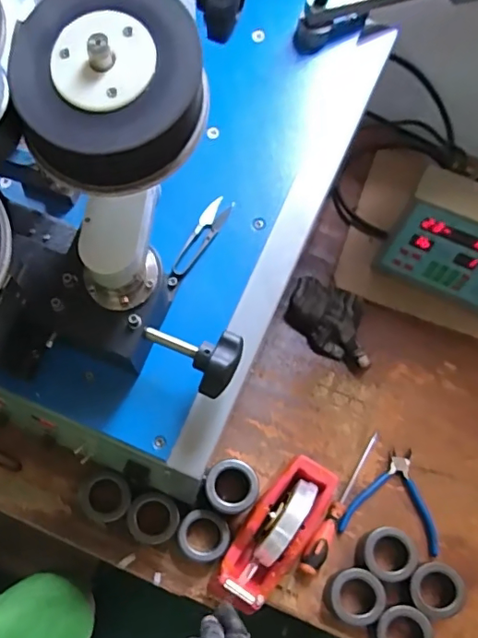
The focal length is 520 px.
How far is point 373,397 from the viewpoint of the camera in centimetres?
77.2

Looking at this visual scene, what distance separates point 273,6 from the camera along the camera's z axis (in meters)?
0.693

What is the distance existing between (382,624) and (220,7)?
68.5cm

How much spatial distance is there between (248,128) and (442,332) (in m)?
0.409

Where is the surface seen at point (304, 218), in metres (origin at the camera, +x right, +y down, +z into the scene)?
(0.067, -0.099, 0.625)

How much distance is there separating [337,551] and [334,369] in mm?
261

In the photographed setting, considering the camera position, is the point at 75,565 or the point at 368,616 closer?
the point at 368,616

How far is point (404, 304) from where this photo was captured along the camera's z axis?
33.33 inches

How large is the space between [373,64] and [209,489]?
1.746 ft

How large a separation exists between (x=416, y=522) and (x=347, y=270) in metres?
0.393

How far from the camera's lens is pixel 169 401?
52.9cm

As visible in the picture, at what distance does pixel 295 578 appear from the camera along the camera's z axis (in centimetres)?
63.8

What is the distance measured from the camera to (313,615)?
2.030 ft

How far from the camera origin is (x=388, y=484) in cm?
70.7

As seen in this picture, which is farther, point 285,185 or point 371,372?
point 371,372

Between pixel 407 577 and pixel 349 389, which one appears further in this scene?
pixel 349 389

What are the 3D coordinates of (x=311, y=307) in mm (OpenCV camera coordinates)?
(101, -6, 797)

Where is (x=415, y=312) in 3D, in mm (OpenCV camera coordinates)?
(260, 3, 843)

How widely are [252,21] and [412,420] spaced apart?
1.752 feet

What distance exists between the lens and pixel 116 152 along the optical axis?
1.231 ft

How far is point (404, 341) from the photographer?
2.695 ft

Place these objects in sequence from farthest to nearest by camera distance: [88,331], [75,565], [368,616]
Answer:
[75,565] > [368,616] > [88,331]

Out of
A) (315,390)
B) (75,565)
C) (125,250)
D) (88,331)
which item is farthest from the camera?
(75,565)
